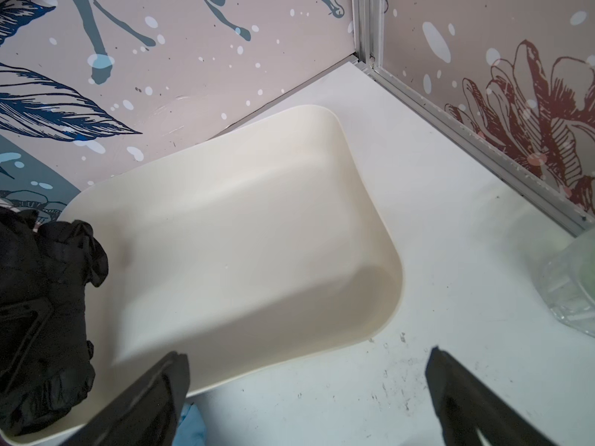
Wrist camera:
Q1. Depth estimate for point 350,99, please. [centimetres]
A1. ~40.3 cm.

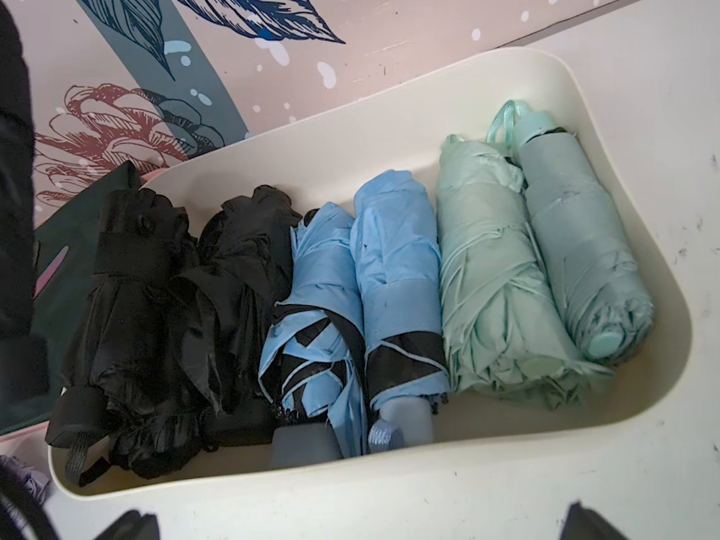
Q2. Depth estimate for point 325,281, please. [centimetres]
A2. ~27.5 cm.

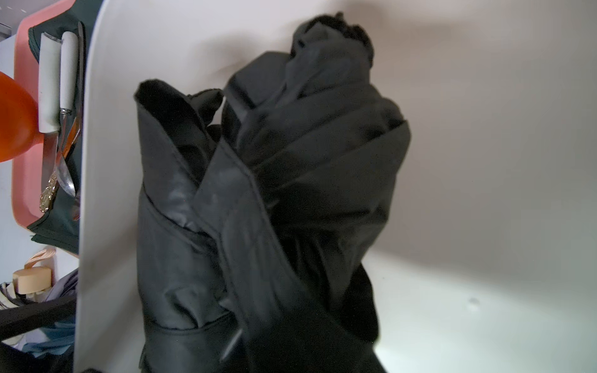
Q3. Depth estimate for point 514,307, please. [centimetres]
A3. ~9.4 cm.

